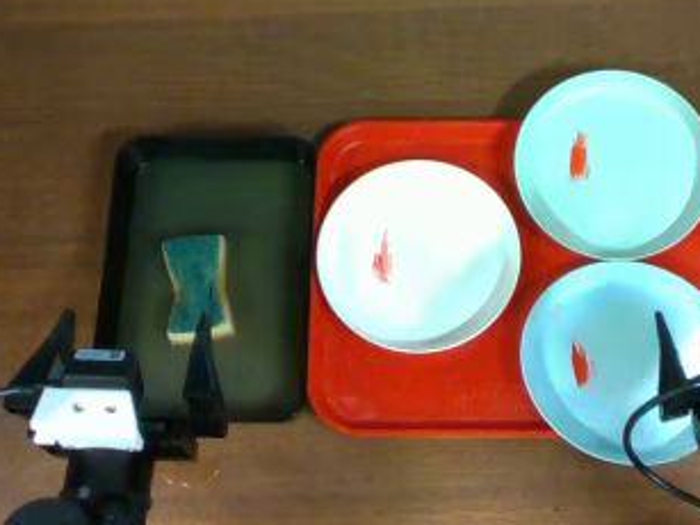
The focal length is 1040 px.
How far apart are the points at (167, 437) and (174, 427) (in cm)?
0.7
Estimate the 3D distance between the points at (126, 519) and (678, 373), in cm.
38.7
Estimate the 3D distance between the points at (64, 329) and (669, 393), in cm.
43.2
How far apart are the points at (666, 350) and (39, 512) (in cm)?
43.3
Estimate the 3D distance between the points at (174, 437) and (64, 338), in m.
0.13
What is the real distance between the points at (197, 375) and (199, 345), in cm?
2.7
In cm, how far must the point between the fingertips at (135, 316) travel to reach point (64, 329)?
5.0
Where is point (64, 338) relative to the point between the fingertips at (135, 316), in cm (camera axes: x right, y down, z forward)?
-5.0, 1.6, -0.4
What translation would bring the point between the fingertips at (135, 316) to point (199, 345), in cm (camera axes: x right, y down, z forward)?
5.3, 1.8, -3.0
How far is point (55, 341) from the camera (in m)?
0.73
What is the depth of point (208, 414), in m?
0.71
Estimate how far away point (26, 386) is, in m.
0.70
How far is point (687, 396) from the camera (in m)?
0.72
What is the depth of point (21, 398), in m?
0.70
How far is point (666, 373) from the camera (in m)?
0.74
